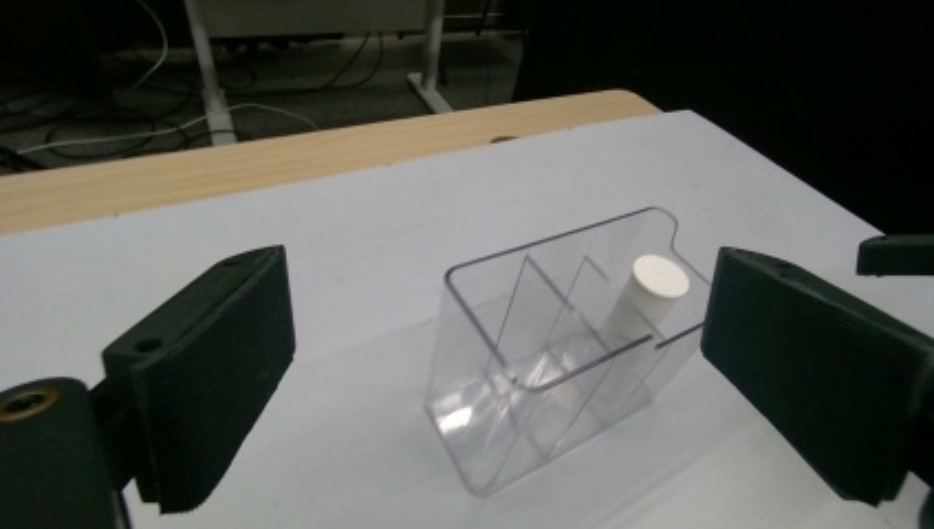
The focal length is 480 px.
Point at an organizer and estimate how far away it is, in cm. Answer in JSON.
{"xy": [540, 406], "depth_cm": 16.7}
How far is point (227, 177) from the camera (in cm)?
39.3
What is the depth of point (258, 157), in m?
0.418
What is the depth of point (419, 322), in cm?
29.8
